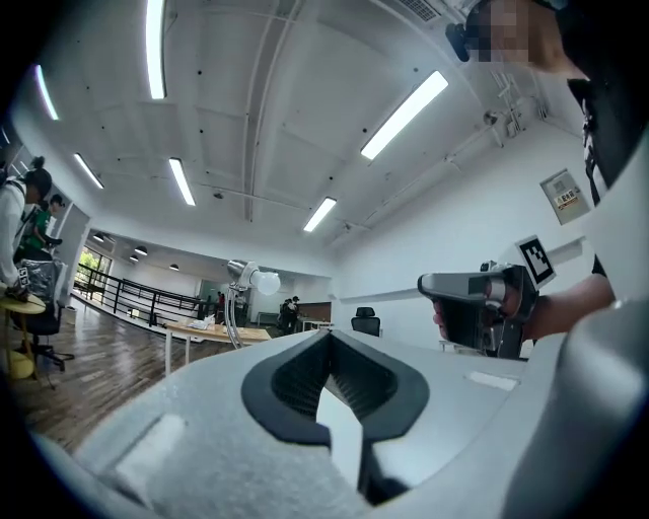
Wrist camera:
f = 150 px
Is it the surface at 231,180 or the surface at 258,241 that's closer to the camera? the surface at 231,180
Tell me the distance from the viewpoint to the surface at 276,175. 2.69 m
Is the surface at 360,136 or is the surface at 204,220 the farther one from the camera? the surface at 204,220
The surface at 409,180: less than 3.7 m from camera? Write 1 for yes and 0 for no. 1
Checking: how far is the surface at 258,241 from the surface at 231,180? 1.73 m
How much distance separates the camera from the surface at 454,263? 1.80 m
